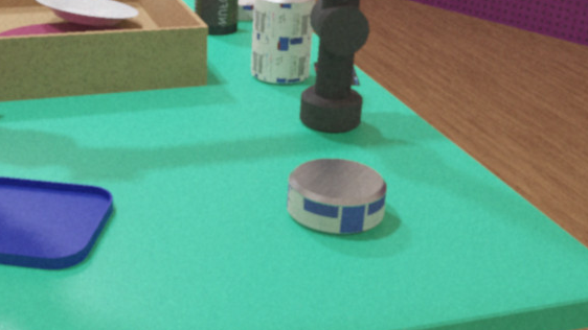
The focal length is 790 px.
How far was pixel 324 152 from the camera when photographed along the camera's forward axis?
81.4cm

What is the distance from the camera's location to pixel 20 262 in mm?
590

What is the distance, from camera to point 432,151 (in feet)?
2.736

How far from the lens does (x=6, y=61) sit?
2.821 feet

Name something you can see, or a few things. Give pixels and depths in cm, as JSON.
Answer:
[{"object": "tray", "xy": [21, 222], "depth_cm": 64.3}]

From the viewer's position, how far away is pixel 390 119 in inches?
35.66

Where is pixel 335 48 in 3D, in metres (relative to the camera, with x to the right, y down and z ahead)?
(0.042, -0.120, 0.818)

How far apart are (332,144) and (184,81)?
0.224 metres

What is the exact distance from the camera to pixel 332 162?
71.4cm

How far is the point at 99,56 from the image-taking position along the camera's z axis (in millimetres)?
898

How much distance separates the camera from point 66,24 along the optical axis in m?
1.104

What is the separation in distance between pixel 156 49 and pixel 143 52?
0.050 feet

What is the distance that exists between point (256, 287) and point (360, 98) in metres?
0.333

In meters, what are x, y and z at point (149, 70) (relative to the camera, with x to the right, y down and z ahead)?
(-0.172, -0.113, 0.928)
